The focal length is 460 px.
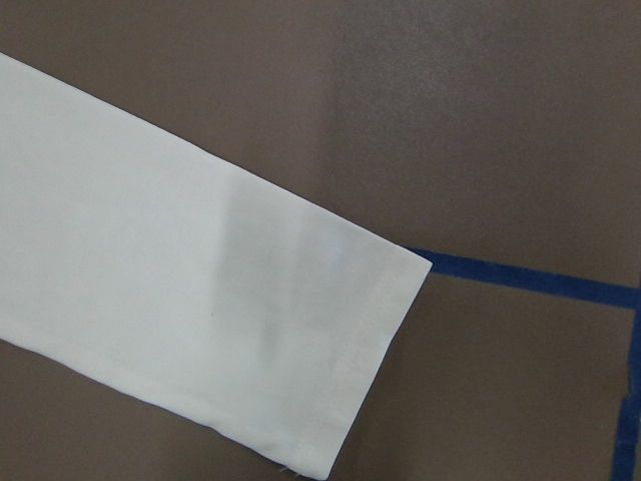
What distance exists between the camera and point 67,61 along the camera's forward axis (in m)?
0.249

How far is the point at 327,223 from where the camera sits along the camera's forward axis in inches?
9.07

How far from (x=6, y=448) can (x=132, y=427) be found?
0.222 ft

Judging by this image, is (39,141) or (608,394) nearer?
(608,394)

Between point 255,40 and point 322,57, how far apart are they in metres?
0.036

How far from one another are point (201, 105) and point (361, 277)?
0.121m

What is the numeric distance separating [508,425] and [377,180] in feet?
0.433

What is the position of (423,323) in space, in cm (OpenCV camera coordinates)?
(4.9, 4.1, 22.4)

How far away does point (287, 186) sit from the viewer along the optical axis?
9.23 inches

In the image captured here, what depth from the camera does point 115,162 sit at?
24.1cm

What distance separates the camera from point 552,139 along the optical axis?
0.742 ft

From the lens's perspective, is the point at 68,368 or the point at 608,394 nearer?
the point at 608,394

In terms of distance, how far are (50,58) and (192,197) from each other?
0.112 meters

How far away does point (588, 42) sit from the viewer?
8.99 inches

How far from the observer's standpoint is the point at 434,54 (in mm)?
234

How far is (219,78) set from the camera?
0.241m

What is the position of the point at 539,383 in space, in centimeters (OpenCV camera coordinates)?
(10.3, 6.8, 21.8)

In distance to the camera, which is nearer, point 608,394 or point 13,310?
point 608,394

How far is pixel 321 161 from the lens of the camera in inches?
9.21

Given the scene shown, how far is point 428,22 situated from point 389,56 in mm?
26

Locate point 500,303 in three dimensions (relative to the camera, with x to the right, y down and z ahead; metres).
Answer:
(0.086, 0.031, 0.222)
